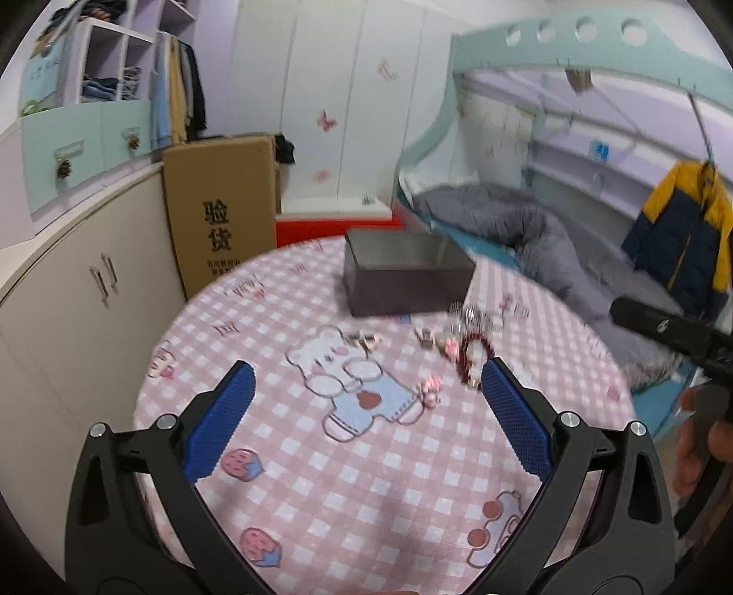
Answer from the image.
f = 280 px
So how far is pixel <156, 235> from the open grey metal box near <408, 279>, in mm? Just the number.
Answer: 1011
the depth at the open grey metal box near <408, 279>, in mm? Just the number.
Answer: 300
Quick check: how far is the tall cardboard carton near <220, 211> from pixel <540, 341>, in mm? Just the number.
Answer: 1093
